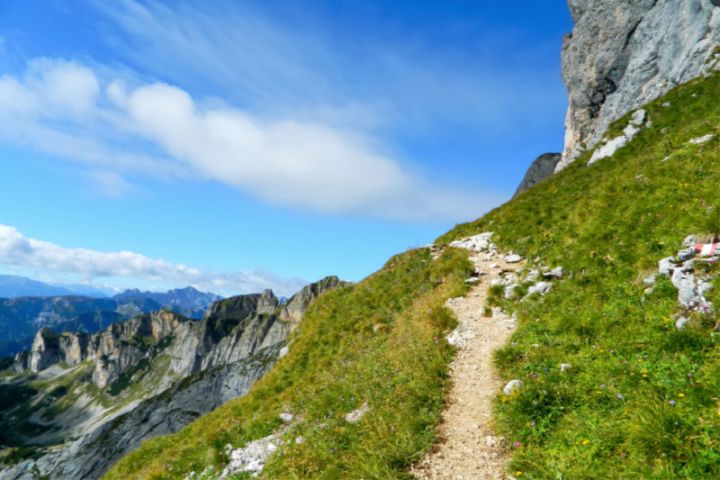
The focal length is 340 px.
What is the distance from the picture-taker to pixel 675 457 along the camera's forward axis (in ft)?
17.4

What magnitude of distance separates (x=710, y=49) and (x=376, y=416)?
4353 cm

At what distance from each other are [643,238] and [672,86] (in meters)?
32.2

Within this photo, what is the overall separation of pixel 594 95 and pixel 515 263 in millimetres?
47365

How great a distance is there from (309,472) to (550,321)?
8.66m

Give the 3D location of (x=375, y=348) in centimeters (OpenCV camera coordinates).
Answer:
(73, 501, 1553)

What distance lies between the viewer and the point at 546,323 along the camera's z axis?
37.0 ft

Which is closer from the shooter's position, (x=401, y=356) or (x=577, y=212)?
(x=401, y=356)

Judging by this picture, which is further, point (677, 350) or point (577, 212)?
point (577, 212)

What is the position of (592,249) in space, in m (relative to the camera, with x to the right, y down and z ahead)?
(9.66, 0.41, 13.91)

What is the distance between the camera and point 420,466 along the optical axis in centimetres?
766

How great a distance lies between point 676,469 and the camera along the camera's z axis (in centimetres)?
515

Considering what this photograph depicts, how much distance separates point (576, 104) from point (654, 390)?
60.7 metres

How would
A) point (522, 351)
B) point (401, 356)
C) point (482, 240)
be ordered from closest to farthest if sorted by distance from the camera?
point (522, 351)
point (401, 356)
point (482, 240)

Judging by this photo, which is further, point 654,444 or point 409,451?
point 409,451

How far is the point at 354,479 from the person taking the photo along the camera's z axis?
303 inches

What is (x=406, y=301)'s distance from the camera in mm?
19219

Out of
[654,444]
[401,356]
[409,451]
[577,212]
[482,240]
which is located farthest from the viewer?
[482,240]

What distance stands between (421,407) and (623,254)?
9.51 metres

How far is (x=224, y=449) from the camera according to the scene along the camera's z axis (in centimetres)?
1224

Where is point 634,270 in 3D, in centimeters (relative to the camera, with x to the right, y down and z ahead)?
(914, 102, 1118)

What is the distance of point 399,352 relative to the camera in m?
13.2

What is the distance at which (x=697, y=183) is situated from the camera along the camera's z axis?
13.6 meters
